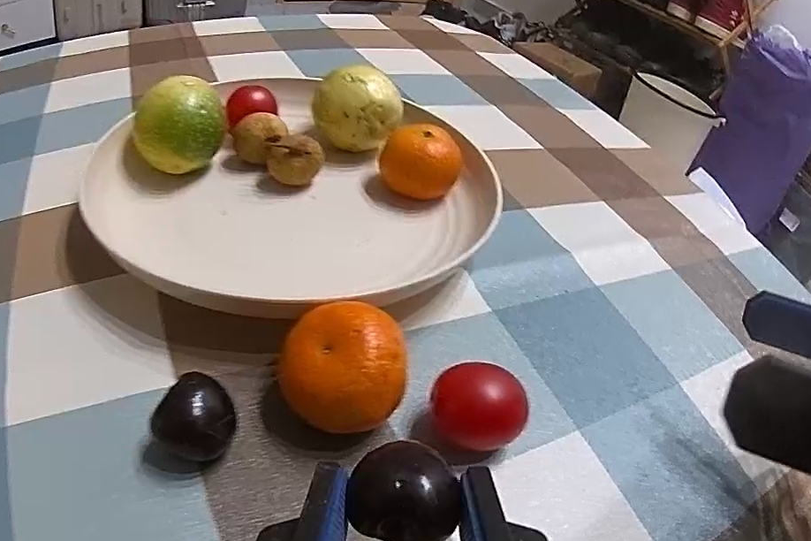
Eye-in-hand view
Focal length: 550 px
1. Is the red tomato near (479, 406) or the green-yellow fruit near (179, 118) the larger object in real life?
The green-yellow fruit
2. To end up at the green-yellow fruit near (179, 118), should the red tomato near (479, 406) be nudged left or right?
Left
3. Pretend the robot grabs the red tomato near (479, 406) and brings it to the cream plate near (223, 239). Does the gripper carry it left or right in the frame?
Left
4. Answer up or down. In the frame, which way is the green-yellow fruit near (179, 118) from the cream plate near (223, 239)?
Up
